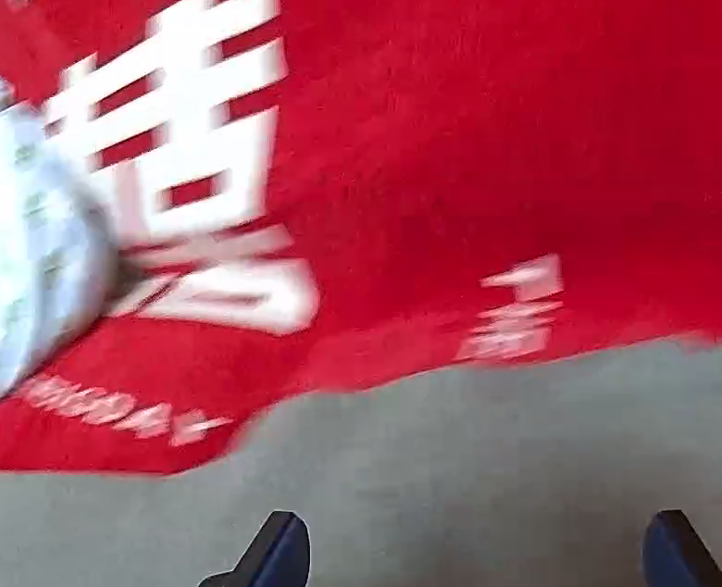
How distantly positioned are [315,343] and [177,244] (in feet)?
0.613

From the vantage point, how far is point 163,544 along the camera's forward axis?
0.753 feet

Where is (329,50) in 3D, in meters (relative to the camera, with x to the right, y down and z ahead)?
(-0.027, -0.165, 0.365)

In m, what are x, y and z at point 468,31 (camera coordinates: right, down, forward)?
(0.054, -0.151, 0.297)

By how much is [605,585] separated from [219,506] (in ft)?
0.552

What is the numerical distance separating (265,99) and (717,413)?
35.9 cm

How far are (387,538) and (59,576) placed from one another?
18.1 cm

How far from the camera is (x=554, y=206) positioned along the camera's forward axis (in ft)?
1.011

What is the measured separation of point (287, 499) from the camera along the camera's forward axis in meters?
0.235

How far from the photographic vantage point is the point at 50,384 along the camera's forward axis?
0.417 m

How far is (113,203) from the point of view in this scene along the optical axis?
0.526 metres

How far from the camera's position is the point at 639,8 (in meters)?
0.238

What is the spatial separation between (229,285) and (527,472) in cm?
34.7

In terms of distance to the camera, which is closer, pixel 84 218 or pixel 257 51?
pixel 257 51

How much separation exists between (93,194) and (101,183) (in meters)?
0.018

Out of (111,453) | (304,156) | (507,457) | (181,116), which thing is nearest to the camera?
(507,457)

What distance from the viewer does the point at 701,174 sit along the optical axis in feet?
0.815

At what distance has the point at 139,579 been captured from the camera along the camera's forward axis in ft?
0.701

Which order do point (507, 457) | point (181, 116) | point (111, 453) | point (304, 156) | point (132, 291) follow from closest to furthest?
point (507, 457) < point (111, 453) < point (304, 156) < point (181, 116) < point (132, 291)

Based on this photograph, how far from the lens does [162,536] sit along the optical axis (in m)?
0.235

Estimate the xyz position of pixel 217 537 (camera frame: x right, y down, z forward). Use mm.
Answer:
(-65, 101, 225)

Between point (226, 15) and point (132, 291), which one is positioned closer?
point (226, 15)
